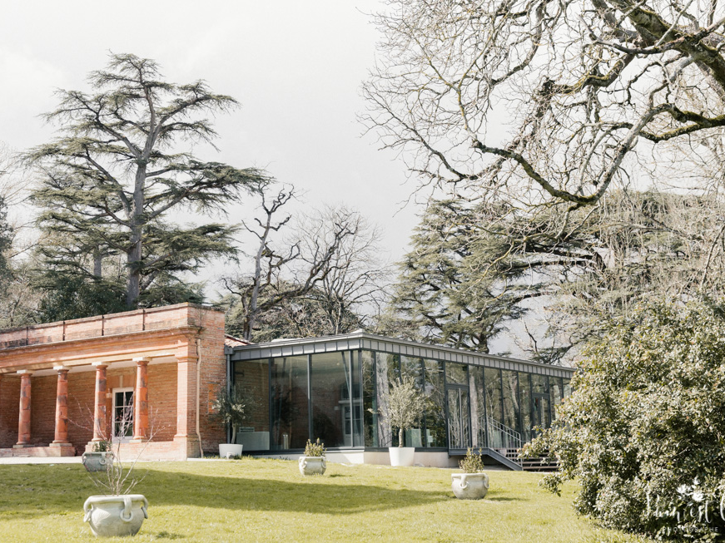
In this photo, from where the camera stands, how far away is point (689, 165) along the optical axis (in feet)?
49.3

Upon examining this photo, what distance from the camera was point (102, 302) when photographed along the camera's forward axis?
32.9 m

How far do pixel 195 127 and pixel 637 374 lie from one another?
2890cm

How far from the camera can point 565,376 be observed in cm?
3351

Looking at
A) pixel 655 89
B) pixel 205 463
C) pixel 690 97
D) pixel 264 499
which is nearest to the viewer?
pixel 655 89

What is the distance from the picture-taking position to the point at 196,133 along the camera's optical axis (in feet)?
118

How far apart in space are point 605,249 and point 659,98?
18604 millimetres

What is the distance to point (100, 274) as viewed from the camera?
37.0 m

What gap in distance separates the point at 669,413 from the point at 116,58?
2994cm

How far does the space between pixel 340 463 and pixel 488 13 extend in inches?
627

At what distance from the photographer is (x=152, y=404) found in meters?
26.5

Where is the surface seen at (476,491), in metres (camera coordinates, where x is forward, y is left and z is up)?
(14.75, -2.13, -4.12)

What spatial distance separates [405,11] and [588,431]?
19.1 feet

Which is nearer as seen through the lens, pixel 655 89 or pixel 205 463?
pixel 655 89

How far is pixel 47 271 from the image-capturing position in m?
32.6

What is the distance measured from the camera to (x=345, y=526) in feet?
37.5

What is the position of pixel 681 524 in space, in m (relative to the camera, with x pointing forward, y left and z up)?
(9.67, -3.89, -3.09)

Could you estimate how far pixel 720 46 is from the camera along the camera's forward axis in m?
8.37

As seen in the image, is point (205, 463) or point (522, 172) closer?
point (522, 172)

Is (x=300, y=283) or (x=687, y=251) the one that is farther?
(x=300, y=283)

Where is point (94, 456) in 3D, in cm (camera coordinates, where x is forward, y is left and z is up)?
(1777, 606, -418)

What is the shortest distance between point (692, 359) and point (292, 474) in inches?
436

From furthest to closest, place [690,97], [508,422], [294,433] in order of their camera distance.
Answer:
1. [508,422]
2. [294,433]
3. [690,97]
